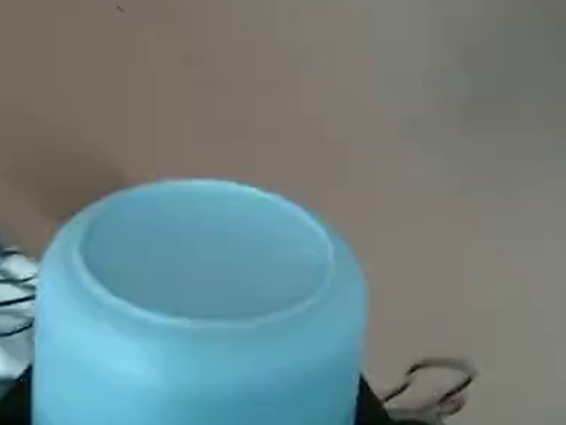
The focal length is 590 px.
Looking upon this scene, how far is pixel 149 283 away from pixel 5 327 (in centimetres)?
76.0

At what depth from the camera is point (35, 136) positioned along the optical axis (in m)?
0.507

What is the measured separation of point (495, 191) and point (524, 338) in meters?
0.253

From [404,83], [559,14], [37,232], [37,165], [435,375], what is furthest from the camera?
[435,375]

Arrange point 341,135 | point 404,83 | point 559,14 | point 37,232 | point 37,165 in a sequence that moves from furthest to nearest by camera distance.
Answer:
point 37,232 > point 37,165 > point 341,135 > point 404,83 > point 559,14

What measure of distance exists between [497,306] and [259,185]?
0.993 ft

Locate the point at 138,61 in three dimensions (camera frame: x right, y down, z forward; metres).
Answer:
(-0.111, -0.116, 0.437)

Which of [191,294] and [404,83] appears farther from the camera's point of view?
[404,83]

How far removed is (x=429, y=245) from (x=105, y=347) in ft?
1.688

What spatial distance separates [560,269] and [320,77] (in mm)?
327

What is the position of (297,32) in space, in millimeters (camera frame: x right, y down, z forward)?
(10, -128, 412)

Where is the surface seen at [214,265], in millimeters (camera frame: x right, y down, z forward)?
(-13, 10, 113)

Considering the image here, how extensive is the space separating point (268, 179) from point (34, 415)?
1.393 ft

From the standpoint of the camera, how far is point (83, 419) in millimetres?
102

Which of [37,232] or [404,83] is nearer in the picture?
[404,83]

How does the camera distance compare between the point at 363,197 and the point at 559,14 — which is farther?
the point at 363,197

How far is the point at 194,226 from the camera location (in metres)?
0.121

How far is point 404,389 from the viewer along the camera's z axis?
818mm

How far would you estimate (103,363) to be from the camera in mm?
99

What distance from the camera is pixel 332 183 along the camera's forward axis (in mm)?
527

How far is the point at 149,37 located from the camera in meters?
0.421

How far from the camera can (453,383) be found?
0.795m

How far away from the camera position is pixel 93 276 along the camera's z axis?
10.5 cm
